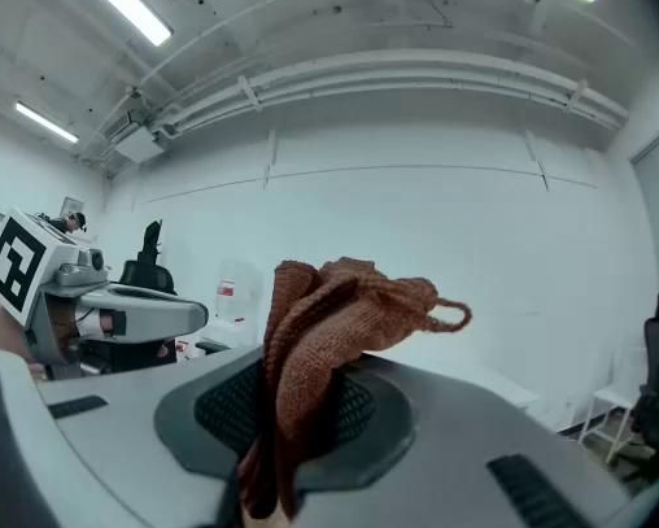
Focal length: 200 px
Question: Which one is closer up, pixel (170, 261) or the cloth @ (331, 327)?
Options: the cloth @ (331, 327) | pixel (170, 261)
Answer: the cloth @ (331, 327)

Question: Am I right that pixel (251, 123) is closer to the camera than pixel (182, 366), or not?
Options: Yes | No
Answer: No

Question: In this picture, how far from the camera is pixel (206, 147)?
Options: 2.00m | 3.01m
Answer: 2.00m

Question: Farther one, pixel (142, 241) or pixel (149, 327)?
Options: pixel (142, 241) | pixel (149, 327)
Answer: pixel (142, 241)

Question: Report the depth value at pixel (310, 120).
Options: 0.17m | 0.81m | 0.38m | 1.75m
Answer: 1.75m

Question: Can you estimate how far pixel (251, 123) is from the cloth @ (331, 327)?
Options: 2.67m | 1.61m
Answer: 2.67m

